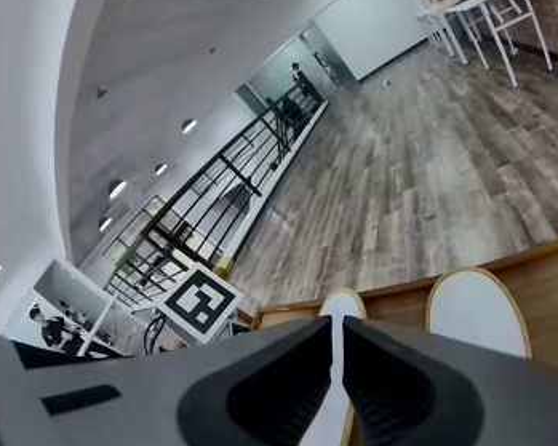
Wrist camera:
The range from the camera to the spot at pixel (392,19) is 3596 millimetres.
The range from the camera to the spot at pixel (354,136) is 2940 millimetres.
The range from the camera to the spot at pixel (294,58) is 4812 millimetres.
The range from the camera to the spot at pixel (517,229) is 708 millimetres.
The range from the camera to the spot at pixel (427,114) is 1894 millimetres.
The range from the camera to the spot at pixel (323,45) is 4476 millimetres.
